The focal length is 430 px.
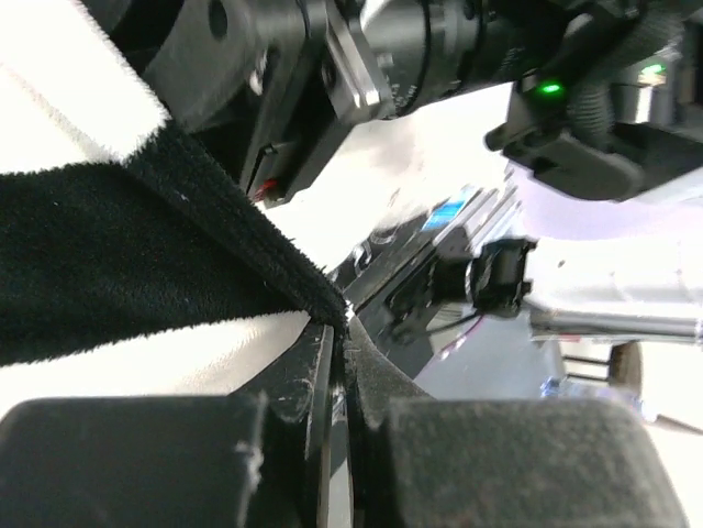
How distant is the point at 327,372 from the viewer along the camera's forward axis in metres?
0.090

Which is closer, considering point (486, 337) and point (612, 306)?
point (612, 306)

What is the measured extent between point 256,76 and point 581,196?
6.20 inches

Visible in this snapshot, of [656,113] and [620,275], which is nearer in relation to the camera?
[656,113]

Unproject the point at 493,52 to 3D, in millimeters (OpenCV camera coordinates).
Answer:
(53, -75, 149)

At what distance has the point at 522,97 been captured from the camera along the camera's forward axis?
0.184 metres

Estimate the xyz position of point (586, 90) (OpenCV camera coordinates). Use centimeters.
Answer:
(9.0, -6.5, 15.7)

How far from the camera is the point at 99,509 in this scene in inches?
1.14

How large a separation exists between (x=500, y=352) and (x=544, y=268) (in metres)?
0.297

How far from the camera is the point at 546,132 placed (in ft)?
0.554

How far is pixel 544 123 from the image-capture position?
0.169 m

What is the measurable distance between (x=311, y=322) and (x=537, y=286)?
0.380 m

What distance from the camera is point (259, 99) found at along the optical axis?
10.5cm

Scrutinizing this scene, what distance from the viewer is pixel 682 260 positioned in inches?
13.78

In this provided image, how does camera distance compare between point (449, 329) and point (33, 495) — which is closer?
point (33, 495)

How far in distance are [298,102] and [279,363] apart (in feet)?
0.222

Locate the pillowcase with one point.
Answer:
(253, 248)

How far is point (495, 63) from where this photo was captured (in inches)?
6.06
